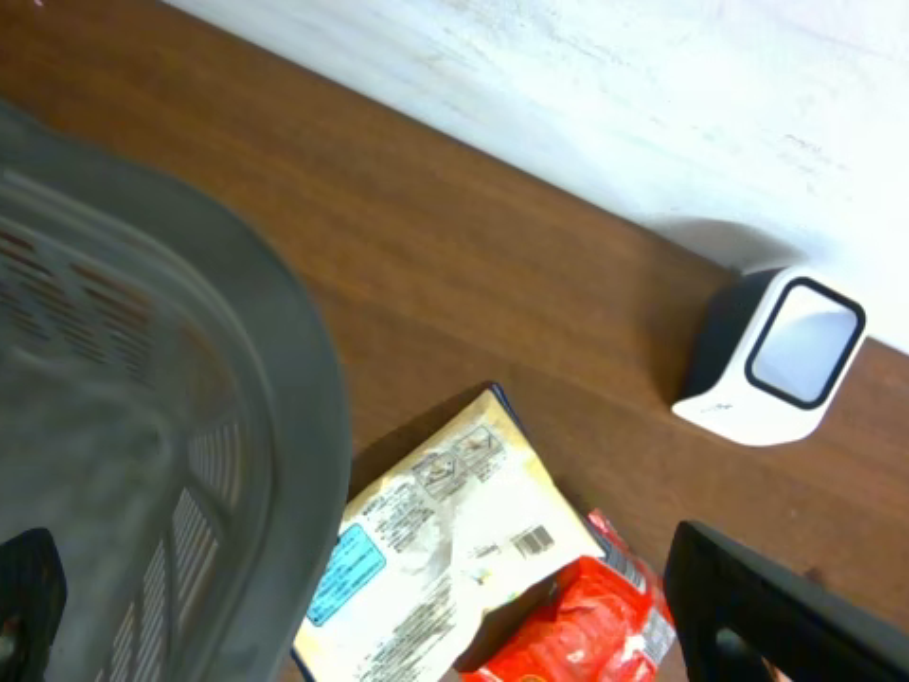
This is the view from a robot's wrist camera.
How far is the orange-red snack packet laterally from where the fingertips are?
Answer: Right: 15.5cm.
Check the wrist cam and decide if the hand goes up or down to aim at the orange-red snack packet.
Answer: Down.
